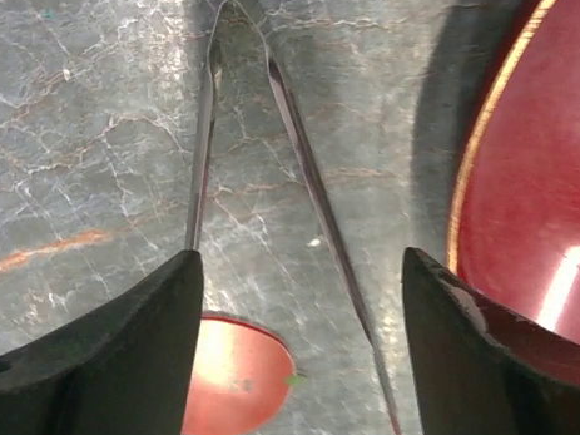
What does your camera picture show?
It shows open metal tongs on a grey marbled surface, with a glossy red dish on the right, a smaller orange-red item below, and two dark gripper fingers in the foreground.
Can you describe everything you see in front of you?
A pair of slim metal tongs lies open on a grey, veined surface. To the right is part of a large, shiny dark red dish with a tan rim, and at the bottom is a smaller orange-red rounded item with a bit of green at its edge. Two dark gripper fingers reach in from the bottom of the view.
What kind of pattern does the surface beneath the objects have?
It is grey with a pale, marble-like network of veins and a few brownish streaks.
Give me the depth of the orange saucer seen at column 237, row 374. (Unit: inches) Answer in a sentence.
From where the picture was taken, the orange saucer seen at column 237, row 374 is about 10.1 in away.
